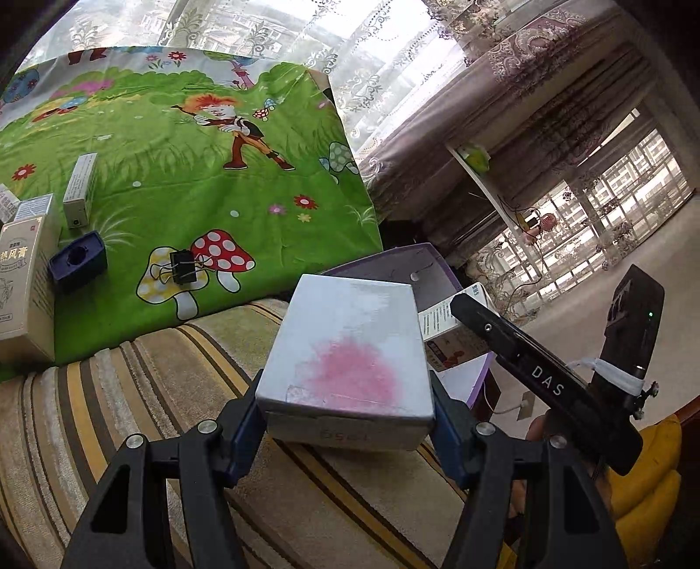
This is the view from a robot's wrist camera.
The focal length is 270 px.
The estimated depth of pixel [252, 160] from the camera is 319 mm.
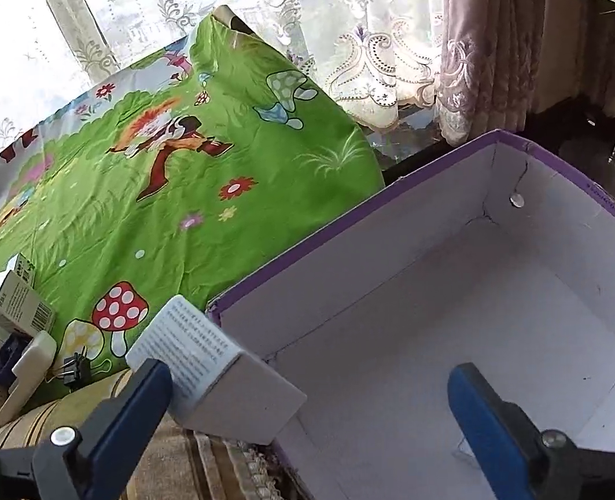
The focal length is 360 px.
The estimated depth of pixel [338, 44] from the camera is 838 mm.
